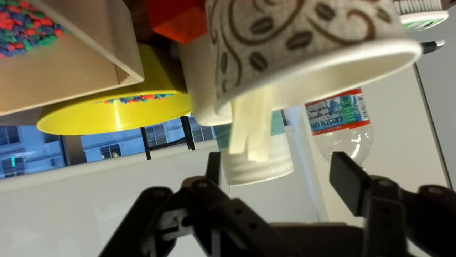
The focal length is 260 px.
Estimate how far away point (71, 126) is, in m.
0.319
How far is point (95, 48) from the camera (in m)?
0.144
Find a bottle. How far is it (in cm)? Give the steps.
Position in the image: (339, 120)
Edges: (315, 140), (370, 123)
Span in the image = √((370 − 315)² + (140 − 123)²) = 58 px
Physical span ≈ 5.9 cm
Distance = focal length × physical span ÷ span in the image = 260 × 5.9 ÷ 58 = 26.4 cm
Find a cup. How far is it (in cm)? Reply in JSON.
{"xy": [311, 48], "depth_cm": 8.1}
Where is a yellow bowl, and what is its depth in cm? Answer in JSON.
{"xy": [79, 116], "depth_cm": 32.8}
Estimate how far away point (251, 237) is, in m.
0.081
